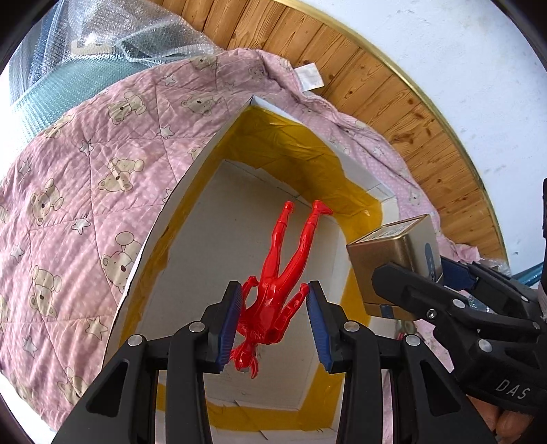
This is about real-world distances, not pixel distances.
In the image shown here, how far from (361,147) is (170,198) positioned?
47.2cm

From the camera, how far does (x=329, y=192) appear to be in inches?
11.60

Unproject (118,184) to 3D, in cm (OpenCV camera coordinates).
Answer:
(-19.8, -5.0, 21.4)

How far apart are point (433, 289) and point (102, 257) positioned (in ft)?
0.927

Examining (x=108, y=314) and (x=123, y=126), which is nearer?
(x=108, y=314)

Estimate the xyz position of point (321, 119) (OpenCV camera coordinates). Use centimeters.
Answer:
(10.9, -23.8, 43.8)

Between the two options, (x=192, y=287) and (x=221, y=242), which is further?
(x=221, y=242)

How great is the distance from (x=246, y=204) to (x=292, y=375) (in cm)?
23.9

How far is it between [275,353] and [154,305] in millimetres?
154

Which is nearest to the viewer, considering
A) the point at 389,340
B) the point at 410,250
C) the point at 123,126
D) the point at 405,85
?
the point at 389,340

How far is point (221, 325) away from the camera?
7.7 centimetres

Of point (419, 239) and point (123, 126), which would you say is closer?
point (419, 239)

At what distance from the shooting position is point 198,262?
8.93 inches

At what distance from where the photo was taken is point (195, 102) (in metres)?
0.295

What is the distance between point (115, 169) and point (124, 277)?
5.77 inches

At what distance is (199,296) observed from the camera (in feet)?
0.696

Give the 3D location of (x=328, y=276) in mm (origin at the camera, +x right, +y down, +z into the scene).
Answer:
(82, 80, 299)

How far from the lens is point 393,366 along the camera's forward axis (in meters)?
0.059

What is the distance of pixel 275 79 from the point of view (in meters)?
0.414

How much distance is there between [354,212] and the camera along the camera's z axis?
309mm

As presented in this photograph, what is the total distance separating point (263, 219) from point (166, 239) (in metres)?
0.147

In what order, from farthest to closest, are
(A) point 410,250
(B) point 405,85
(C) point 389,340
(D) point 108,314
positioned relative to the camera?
1. (B) point 405,85
2. (D) point 108,314
3. (A) point 410,250
4. (C) point 389,340

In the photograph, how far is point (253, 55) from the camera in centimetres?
35.9
